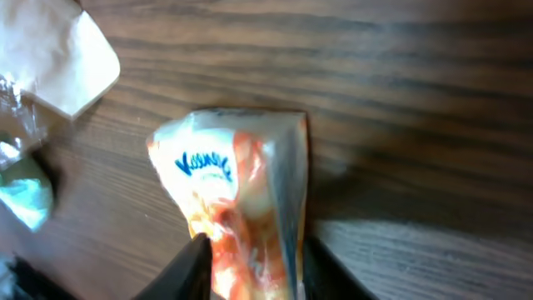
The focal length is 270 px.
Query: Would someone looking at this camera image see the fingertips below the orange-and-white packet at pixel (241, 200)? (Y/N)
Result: Y
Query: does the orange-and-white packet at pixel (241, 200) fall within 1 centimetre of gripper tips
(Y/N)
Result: N
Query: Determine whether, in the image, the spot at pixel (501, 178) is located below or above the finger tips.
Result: above
